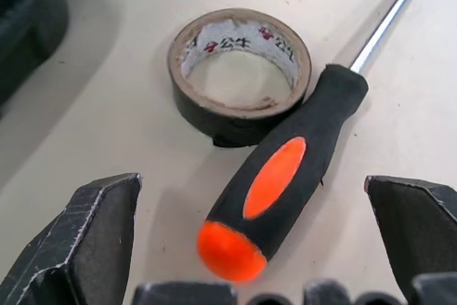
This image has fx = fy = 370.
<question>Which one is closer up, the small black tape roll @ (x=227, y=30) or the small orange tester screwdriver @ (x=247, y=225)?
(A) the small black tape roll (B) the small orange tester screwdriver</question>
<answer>(B) the small orange tester screwdriver</answer>
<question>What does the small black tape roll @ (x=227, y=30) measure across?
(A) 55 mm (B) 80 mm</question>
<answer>(A) 55 mm</answer>
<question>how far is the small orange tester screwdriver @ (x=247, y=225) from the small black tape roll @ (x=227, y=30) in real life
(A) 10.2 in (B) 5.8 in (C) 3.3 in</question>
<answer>(C) 3.3 in</answer>
